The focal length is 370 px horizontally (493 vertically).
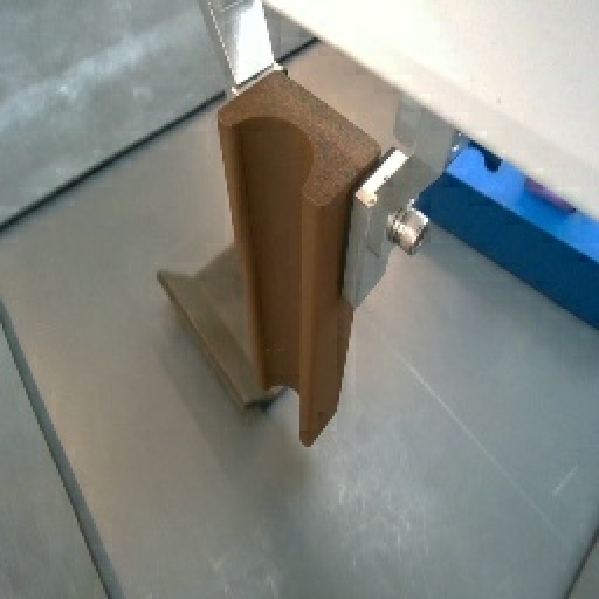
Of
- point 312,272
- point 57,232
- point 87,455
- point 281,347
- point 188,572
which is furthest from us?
point 57,232

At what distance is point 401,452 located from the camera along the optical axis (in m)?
0.280

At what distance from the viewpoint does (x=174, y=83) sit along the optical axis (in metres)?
0.441

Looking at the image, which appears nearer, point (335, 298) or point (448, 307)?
point (335, 298)

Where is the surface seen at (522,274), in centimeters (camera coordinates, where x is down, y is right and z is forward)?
(-1.7, 22.0, 34.6)

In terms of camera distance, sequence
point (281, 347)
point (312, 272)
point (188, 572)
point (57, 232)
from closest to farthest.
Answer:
point (312, 272)
point (281, 347)
point (188, 572)
point (57, 232)

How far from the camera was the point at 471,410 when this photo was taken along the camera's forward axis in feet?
0.965

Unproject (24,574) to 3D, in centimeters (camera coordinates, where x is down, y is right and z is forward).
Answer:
(12.1, -15.7, 21.2)

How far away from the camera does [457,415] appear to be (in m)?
0.293

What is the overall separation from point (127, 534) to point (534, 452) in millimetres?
307

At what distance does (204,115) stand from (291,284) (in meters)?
0.349

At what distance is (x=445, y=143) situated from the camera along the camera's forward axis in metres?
0.091

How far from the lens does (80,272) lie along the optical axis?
35.1cm

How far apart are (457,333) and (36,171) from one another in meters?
0.440

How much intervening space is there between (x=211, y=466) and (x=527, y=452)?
24.3cm

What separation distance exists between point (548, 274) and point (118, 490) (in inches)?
15.25

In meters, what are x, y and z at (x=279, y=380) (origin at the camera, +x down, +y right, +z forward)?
(0.039, -0.008, 0.234)

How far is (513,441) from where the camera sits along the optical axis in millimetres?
284

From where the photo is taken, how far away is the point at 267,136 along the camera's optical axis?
0.123 m

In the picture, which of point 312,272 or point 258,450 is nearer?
point 312,272

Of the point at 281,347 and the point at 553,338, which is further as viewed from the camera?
the point at 553,338

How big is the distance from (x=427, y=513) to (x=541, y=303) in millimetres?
193

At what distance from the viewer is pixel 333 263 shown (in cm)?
11.9
